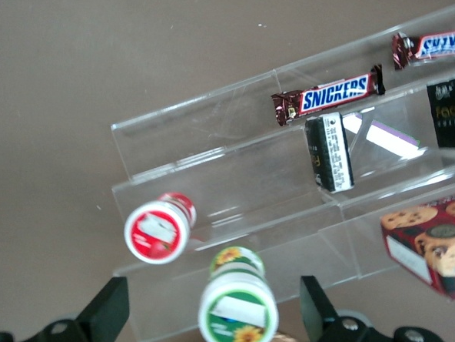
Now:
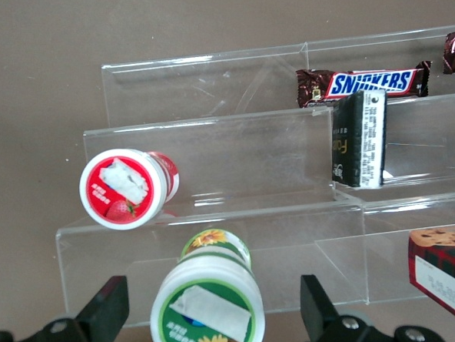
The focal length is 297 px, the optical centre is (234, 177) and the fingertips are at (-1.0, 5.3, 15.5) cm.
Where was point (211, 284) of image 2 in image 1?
[234, 293]
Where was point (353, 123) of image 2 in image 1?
[320, 143]
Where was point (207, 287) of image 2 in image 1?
[232, 296]
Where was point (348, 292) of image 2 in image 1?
[343, 272]
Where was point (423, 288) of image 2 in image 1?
[396, 259]
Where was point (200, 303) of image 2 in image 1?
[230, 307]
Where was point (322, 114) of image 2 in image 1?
[298, 132]
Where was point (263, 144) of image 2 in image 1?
[255, 167]
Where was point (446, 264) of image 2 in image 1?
[404, 241]
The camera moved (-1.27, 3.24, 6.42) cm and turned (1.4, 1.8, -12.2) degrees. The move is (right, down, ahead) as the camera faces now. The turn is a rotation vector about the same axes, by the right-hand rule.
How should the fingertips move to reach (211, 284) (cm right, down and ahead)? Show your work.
In image 1: (234, 293)
Lens distortion: small
With the camera's turn undone = (234, 293) rotated by (-1.4, -1.8, 12.2) degrees = (199, 298)
Disparity in y = 298 - 284 = 14 px
Pixels from centre = 298 - 177 = 121 px
Depth = (focal length * move down - pixels from centre * move ahead) / disparity = (297 * 3.24 - 121 * 6.42) / 14 = (962.28 - 776.82) / 14 = 185.46 / 14 = 13.2 cm
Right of the camera = (x - centre x) * depth / focal length = (211 - 234) * 13.2 / 297 = -1.0 cm
Down from the camera = (y - centre y) * depth / focal length = (284 - 177) * 13.2 / 297 = 4.8 cm
From the fingertips = (right, down, depth) - fingertips = (-1.0, 4.8, 13.2) - (-1.0, 5.3, 15.5) = (0.0, -0.5, -2.3) cm
Would the fingertips close on that exact spot? yes
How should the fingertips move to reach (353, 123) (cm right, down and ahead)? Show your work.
In image 1: (320, 143)
Lens distortion: small
With the camera's turn undone = (320, 143) rotated by (-1.4, -1.8, 12.2) degrees = (314, 168)
Disparity in y = 168 - 123 = 45 px
Pixels from centre = 168 - 177 = -9 px
Depth = (focal length * move down - pixels from centre * move ahead) / disparity = (297 * 3.24 - (-9) * 6.42) / 45 = (962.28 - (-57.78)) / 45 = 1020.06 / 45 = 22.7 cm
Right of the camera = (x - centre x) * depth / focal length = (353 - 234) * 22.7 / 297 = 9.1 cm
Down from the camera = (y - centre y) * depth / focal length = (123 - 177) * 22.7 / 297 = -4.1 cm
From the fingertips = (right, down, depth) - fingertips = (9.1, -4.1, 22.7) - (-1.0, 5.3, 15.5) = (10.1, -9.4, 7.2) cm
Would the fingertips close on that exact spot? no
